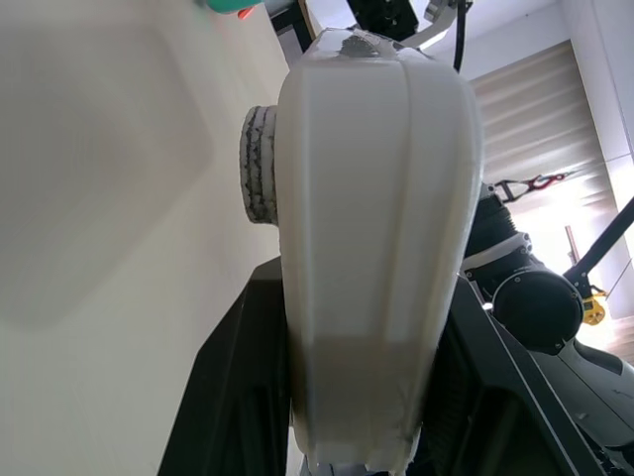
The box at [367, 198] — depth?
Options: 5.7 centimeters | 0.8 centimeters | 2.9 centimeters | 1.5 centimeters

5.7 centimeters

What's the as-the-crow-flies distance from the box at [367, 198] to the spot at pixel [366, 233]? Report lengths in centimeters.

0.5 centimeters.

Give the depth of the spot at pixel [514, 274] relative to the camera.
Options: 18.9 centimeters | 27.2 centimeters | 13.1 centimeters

27.2 centimeters

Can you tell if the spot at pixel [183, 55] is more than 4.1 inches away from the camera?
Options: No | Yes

Yes

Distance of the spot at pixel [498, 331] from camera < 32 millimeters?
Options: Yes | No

No

